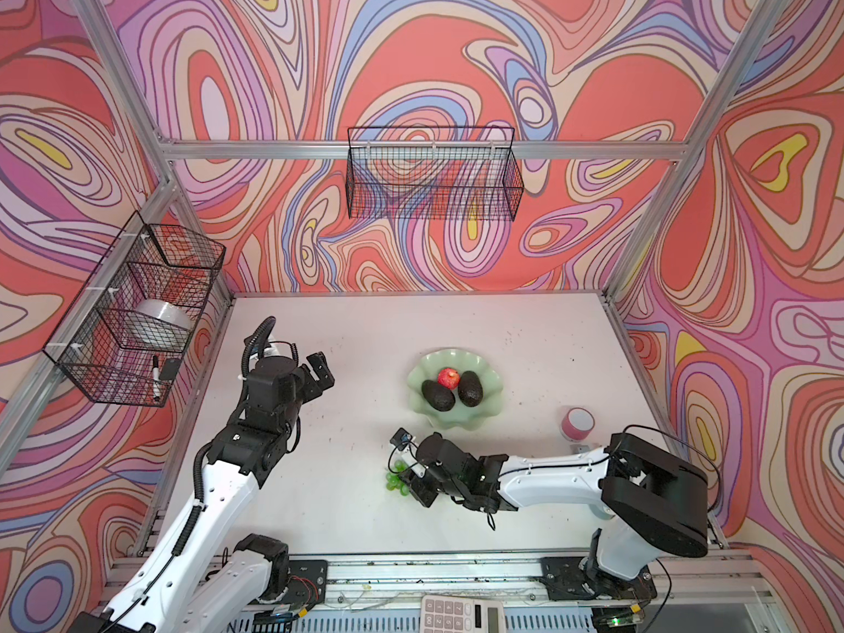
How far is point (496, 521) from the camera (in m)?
0.83
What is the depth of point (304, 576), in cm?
74.9
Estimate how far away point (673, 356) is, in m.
1.00
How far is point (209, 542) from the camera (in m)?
0.45
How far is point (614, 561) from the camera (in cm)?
61.2
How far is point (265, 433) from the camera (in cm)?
55.2
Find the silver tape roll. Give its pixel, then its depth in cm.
(175, 319), 74.8 cm
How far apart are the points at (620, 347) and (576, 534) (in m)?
0.54
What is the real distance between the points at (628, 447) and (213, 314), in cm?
112.6
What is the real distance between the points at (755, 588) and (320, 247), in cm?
121.5
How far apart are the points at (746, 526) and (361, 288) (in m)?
1.07
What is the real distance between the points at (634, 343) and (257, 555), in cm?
111.1
